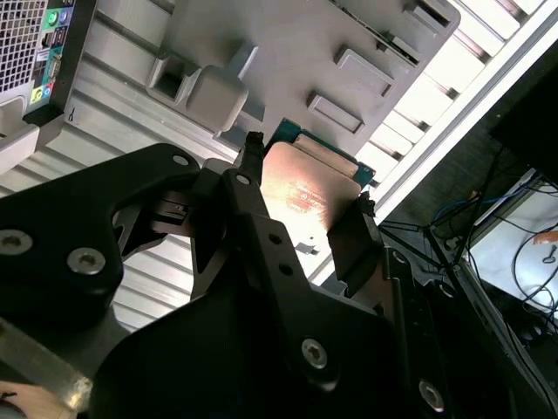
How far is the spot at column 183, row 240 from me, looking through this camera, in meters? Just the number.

0.445

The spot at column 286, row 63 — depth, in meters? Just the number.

0.319

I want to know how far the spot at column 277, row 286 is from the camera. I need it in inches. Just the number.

2.8

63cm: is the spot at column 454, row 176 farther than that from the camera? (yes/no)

Yes

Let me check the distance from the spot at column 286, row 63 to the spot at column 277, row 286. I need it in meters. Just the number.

0.289

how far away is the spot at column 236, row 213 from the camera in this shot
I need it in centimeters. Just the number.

9.2

